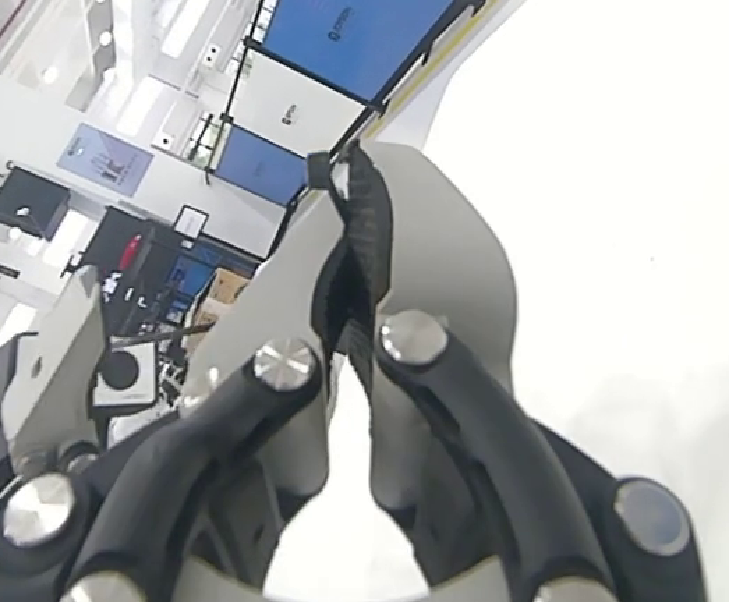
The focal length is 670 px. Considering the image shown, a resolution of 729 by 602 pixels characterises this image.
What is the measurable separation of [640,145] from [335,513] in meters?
0.332

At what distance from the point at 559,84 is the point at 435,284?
0.358 m

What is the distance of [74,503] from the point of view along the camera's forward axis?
0.079m

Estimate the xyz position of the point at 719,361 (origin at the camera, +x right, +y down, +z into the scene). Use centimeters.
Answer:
(12.1, 1.8, 21.8)

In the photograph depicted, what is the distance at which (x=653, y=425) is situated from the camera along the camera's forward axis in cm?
23.5

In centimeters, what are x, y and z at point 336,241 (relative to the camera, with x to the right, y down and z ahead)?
(-0.4, -1.2, 11.4)

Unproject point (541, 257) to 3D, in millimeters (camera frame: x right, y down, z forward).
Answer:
(101, -29, 350)

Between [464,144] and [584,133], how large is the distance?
0.189 metres

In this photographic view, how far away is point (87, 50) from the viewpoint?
5873mm

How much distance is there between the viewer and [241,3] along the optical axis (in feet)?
18.886

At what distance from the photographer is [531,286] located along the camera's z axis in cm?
35.0

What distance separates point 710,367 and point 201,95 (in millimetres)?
6244

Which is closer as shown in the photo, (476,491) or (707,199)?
(476,491)

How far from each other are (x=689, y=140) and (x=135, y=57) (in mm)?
6454

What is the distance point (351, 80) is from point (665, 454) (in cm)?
380.4

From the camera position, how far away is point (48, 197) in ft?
14.635

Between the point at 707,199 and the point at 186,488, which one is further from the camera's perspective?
the point at 707,199

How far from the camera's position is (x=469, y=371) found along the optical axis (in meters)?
0.086

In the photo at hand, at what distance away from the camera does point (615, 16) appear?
14.54 inches

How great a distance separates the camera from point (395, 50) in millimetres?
3352
